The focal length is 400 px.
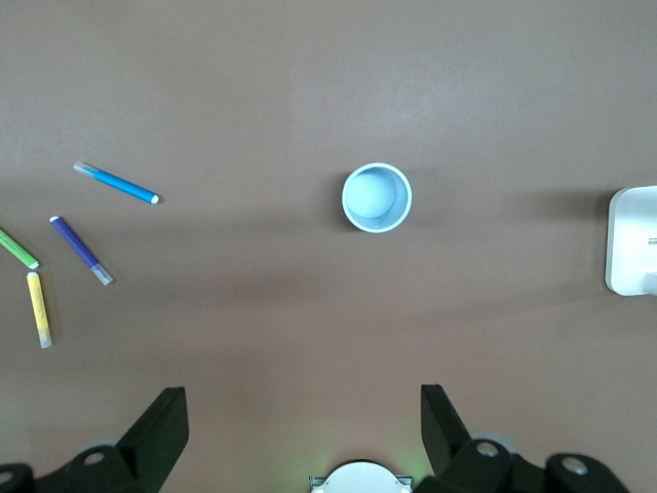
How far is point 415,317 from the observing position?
2.133 ft

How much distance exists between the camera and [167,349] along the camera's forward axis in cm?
67.5

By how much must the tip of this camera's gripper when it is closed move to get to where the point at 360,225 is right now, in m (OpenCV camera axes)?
(0.050, -0.089, 0.354)

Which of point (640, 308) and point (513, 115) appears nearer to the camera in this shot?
point (513, 115)

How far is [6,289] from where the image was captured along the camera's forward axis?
2.157ft

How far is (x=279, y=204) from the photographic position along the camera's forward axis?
614 millimetres

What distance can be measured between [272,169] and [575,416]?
2.171 ft

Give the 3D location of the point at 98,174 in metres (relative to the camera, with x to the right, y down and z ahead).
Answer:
(-0.356, -0.113, 0.603)

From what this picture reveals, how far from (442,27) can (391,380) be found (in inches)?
21.75

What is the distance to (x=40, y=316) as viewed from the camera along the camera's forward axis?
656 mm

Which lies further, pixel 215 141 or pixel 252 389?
pixel 252 389

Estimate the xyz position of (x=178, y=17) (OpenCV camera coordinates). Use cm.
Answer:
(-21.7, -32.6, 55.8)

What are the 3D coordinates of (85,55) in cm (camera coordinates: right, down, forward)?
(-35.7, -28.0, 57.2)

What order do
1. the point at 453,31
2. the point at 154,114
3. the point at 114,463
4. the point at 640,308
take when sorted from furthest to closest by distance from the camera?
the point at 640,308 > the point at 154,114 > the point at 453,31 > the point at 114,463

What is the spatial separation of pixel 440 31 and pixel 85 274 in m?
0.664

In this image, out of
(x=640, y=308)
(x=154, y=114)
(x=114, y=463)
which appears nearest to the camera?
(x=114, y=463)

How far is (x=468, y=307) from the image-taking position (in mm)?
644

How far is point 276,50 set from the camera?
56.4 centimetres

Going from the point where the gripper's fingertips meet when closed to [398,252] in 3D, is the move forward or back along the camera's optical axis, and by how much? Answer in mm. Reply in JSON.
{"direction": "forward", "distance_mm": 462}

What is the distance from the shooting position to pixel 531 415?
2.247ft

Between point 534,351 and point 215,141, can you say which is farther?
point 534,351

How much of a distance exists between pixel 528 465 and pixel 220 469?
759 millimetres

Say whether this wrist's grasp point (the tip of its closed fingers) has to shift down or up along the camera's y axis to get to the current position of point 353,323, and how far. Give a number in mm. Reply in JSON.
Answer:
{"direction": "down", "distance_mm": 64}

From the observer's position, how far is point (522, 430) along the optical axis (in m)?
0.692

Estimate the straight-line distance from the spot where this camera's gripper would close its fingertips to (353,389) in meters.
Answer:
0.553

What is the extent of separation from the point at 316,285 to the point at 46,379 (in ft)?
1.681

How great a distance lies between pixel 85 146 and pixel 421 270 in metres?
0.553
